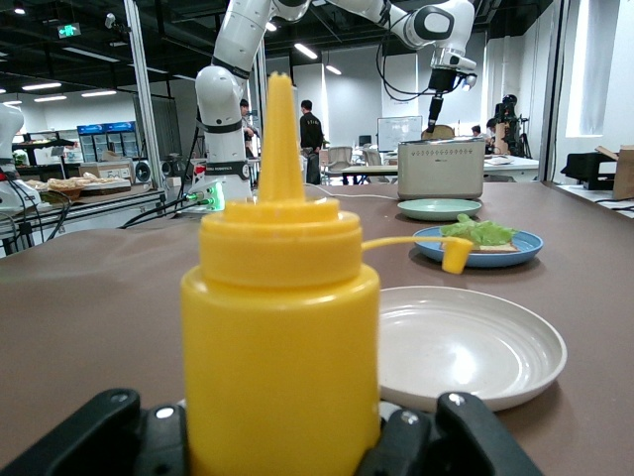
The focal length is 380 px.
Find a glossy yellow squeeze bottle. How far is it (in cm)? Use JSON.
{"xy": [280, 297], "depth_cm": 8.2}
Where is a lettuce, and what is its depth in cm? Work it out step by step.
Position in the image: (485, 233)
Endpoints: (451, 224), (511, 239)
Size in pixels = √((511 − 451)² + (239 − 224)²) = 62 px
Real size ≈ 9.4 cm
Distance = focal length × real size / size in pixels = 380 × 9.4 / 62 = 57.6 cm
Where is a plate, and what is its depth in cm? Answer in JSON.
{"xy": [450, 339], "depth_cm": 35.3}
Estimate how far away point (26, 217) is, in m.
1.413
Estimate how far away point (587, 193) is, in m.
1.175
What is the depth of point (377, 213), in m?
1.000
